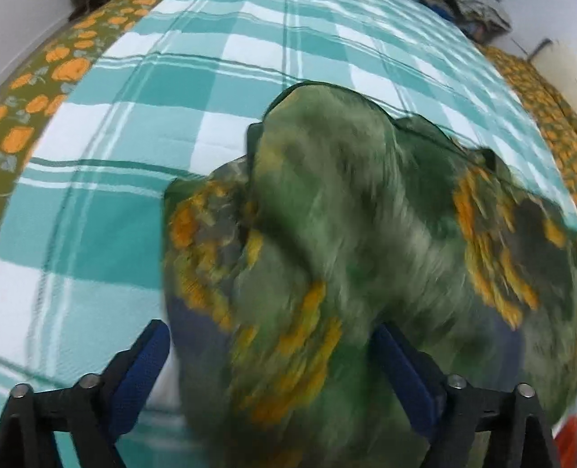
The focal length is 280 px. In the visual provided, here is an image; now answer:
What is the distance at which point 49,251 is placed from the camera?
0.15m

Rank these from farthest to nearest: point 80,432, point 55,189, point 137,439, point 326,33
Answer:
point 326,33, point 55,189, point 137,439, point 80,432

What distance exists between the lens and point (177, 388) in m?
0.14

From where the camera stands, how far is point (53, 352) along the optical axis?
4.78 inches

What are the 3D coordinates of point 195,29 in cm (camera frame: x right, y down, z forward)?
(-12.7, -30.0, 30.4)

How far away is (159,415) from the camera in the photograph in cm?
12.7

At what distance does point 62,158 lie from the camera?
178 mm

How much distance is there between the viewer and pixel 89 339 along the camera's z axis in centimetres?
13.5

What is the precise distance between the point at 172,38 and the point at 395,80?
0.34 meters

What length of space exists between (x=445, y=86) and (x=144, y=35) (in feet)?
1.82

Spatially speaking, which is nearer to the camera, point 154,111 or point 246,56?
point 154,111

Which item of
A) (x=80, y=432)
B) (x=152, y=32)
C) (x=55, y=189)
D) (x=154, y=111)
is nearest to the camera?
(x=80, y=432)

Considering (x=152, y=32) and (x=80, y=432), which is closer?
(x=80, y=432)

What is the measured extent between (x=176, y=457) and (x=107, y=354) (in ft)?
0.26

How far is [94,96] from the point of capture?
213mm

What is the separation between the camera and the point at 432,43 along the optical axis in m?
0.61

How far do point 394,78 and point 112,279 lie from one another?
0.46m

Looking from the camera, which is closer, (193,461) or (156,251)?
(193,461)

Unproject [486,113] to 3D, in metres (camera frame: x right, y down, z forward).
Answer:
(0.472, -0.292, 0.487)

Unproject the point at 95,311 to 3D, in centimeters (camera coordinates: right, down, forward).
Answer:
(-12.6, 5.0, 14.4)

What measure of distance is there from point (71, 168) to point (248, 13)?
0.40 metres

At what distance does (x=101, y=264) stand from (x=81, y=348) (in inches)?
2.40

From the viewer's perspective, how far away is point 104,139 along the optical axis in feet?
0.64
